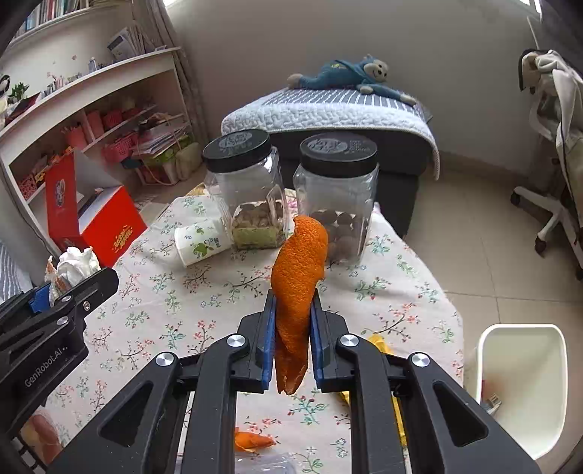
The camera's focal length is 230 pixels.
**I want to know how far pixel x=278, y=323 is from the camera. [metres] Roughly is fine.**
about 0.10 m

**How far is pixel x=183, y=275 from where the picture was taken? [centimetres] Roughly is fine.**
about 35 cm

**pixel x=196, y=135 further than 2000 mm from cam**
nope

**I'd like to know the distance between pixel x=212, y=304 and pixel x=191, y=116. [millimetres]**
about 1232 mm

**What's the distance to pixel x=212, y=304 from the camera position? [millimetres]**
about 306 mm

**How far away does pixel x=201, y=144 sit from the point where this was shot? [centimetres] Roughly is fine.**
about 124 cm

